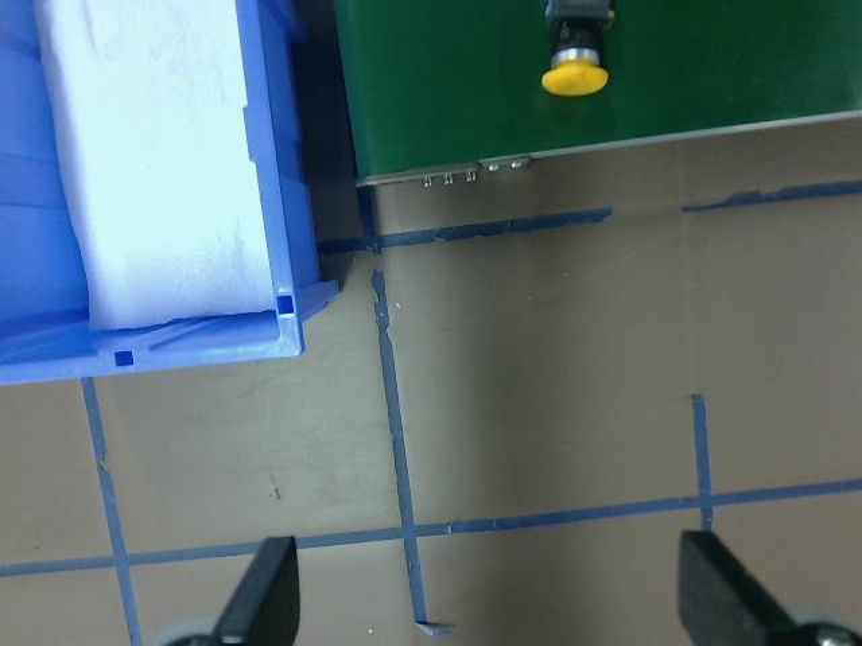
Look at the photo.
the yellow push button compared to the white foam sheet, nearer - The yellow push button
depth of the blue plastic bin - 41.6 centimetres
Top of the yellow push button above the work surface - 10.2 centimetres
